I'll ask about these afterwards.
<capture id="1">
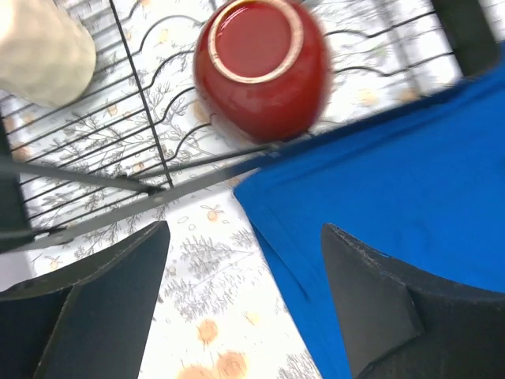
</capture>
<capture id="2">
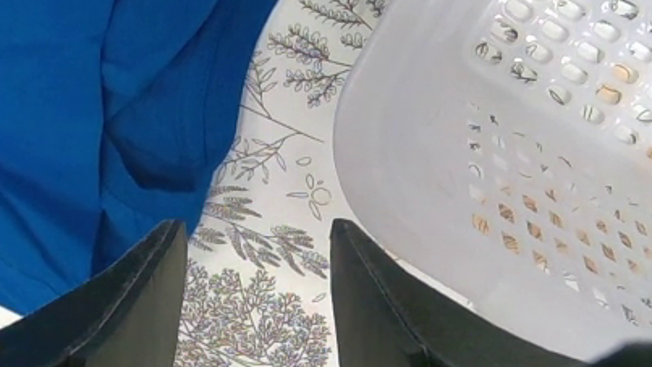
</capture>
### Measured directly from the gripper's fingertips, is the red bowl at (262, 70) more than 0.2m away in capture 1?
no

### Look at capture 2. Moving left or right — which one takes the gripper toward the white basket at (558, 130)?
right

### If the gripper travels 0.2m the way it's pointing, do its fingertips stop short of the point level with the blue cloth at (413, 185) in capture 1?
no

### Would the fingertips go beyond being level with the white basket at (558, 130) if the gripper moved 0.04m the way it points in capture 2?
no

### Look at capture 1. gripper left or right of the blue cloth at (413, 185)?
left

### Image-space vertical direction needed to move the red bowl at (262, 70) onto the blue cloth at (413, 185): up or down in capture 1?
down

